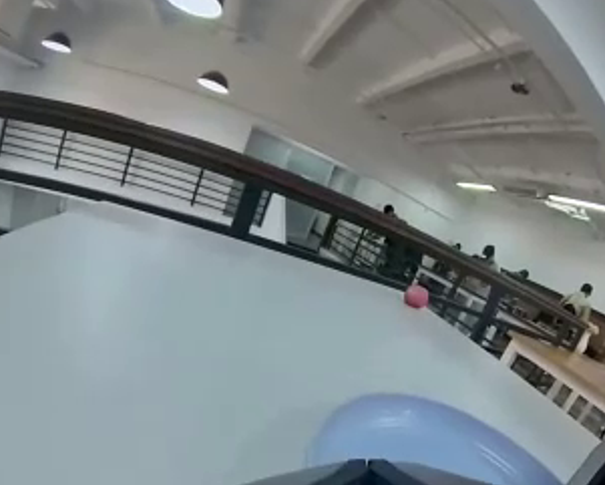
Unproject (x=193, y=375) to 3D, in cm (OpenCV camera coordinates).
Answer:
(-10.1, 11.4, 25.2)

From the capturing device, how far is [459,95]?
4410mm

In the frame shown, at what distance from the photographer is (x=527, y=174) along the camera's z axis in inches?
182.35

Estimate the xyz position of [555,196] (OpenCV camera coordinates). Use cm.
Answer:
(436.3, -104.7, 428.3)

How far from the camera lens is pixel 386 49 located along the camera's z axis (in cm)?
457.0

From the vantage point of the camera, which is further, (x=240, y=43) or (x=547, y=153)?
(x=240, y=43)

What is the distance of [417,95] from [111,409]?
6.033 metres

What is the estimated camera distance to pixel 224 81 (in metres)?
5.241

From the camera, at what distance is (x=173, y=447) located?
16.8cm

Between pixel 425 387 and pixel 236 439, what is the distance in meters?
0.287

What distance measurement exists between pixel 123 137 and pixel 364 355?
2.953ft

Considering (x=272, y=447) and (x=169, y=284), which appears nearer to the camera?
(x=272, y=447)

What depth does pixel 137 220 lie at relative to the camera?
727 mm

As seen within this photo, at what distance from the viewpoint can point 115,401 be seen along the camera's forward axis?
0.190 meters

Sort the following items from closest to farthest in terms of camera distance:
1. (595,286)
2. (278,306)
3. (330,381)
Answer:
(330,381) → (278,306) → (595,286)

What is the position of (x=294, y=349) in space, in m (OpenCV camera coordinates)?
(-0.013, 0.132, 0.364)

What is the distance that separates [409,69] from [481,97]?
131.2 cm

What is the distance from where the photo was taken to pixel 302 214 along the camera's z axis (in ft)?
23.877

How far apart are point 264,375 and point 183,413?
10.0cm

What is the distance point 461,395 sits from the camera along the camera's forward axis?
36.8 centimetres

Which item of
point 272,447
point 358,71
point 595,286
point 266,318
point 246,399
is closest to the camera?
point 272,447

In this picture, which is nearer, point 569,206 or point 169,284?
point 169,284

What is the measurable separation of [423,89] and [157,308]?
568.0cm
